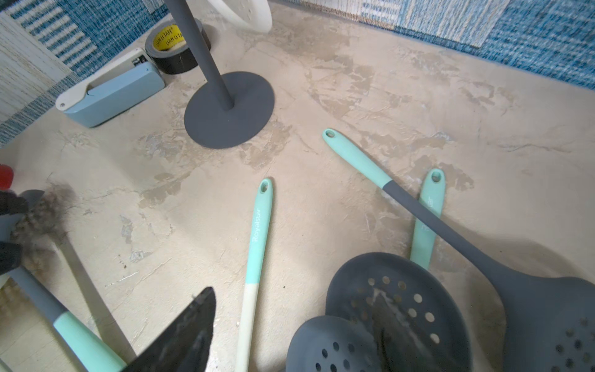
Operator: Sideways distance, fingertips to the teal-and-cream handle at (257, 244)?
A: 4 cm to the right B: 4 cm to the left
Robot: B
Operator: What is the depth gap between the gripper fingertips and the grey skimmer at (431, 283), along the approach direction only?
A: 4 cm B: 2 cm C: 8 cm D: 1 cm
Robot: A
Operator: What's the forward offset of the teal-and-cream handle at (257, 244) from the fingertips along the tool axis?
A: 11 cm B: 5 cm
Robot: A
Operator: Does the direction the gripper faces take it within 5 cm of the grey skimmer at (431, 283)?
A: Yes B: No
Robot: B
